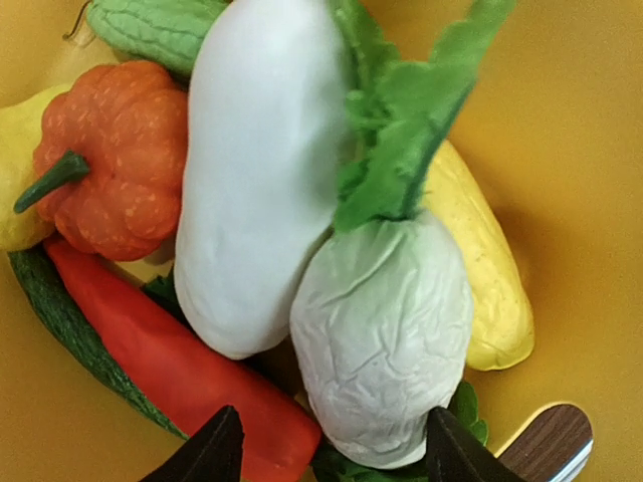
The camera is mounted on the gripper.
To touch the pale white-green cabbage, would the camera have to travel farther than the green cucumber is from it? no
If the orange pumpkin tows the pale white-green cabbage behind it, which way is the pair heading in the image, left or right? left
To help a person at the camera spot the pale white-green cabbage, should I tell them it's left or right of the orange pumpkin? right
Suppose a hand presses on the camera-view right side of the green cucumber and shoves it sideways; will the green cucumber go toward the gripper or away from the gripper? away from the gripper
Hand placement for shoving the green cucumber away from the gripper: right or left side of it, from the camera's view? right
